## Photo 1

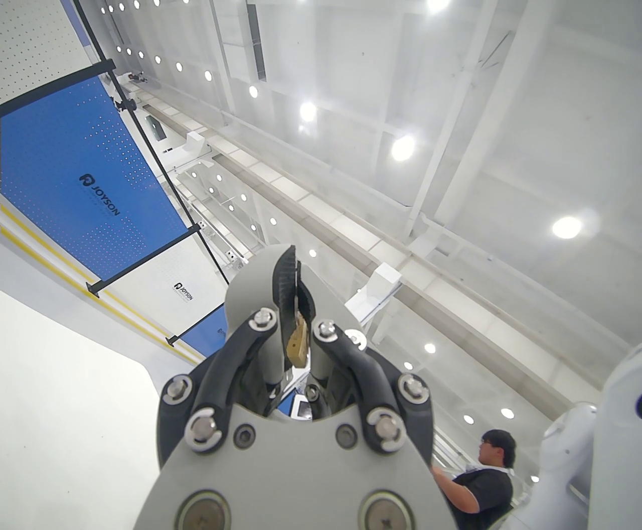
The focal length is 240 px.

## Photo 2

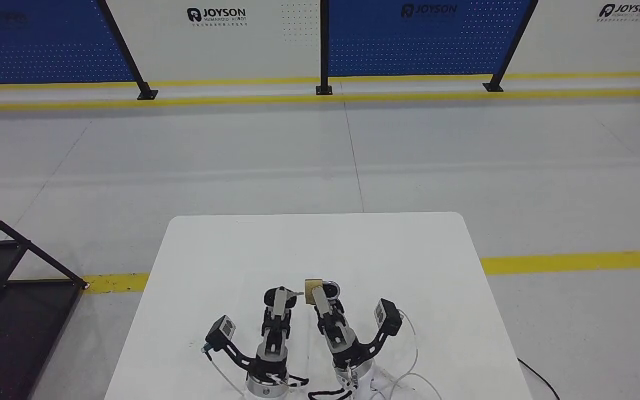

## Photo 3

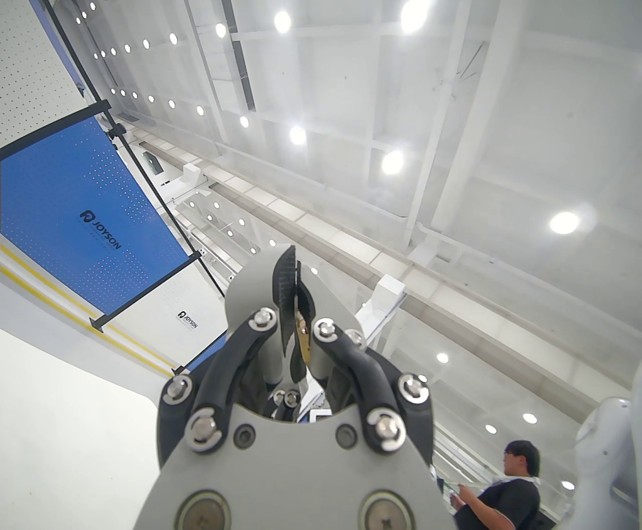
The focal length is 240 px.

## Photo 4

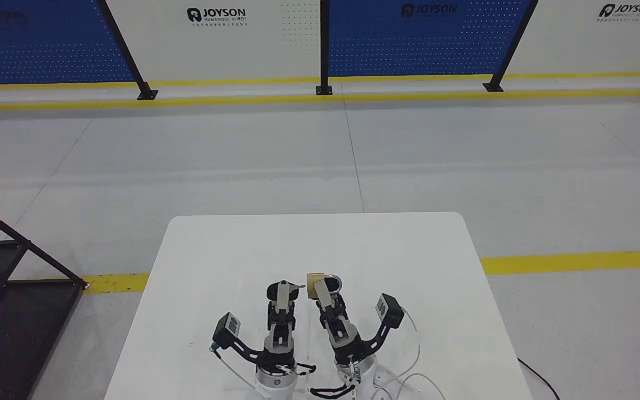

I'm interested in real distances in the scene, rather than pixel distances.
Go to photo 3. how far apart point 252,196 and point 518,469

Around 19.6ft

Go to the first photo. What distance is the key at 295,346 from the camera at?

Around 0.4ft

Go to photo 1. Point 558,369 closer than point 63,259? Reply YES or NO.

NO

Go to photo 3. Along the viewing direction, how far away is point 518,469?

Around 3.8ft

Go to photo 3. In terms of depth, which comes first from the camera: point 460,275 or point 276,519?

Point 276,519

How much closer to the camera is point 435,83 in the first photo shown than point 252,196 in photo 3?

9.1ft

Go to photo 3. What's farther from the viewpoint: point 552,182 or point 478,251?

Point 478,251

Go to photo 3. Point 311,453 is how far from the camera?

Around 0.2ft

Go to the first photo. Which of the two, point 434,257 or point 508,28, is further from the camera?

Point 434,257

